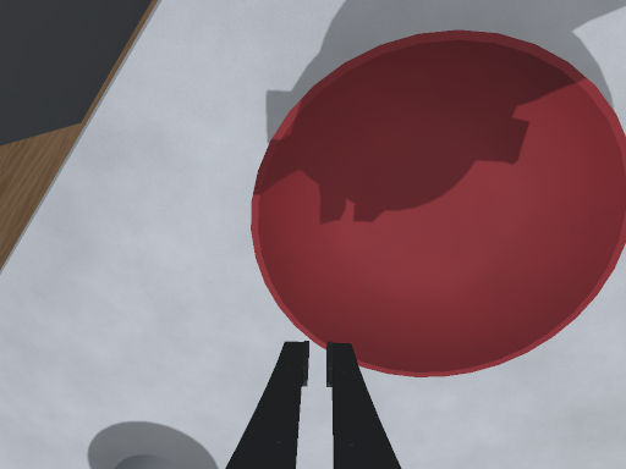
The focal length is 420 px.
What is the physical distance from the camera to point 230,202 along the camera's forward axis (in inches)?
8.07

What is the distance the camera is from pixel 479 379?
23.8 centimetres

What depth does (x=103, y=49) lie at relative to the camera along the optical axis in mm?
951

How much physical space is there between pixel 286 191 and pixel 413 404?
15.7 cm

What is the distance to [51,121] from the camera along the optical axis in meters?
0.979

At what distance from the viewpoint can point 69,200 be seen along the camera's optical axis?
0.212 m

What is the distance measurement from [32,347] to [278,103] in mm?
213

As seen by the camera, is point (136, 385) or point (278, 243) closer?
point (278, 243)

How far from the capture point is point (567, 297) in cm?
18.1

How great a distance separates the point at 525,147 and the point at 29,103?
973mm

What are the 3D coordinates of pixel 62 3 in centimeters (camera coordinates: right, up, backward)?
(-43.2, 40.0, -72.1)

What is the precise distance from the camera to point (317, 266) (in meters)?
0.201

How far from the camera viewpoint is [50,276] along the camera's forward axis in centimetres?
23.2

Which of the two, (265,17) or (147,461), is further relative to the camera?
(147,461)

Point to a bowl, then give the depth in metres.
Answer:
(441, 203), 0.193 metres

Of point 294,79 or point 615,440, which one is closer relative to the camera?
point 294,79

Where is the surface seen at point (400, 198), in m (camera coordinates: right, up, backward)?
(0.041, 0.017, -0.193)

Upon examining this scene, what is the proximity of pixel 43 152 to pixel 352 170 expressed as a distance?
126.0 centimetres
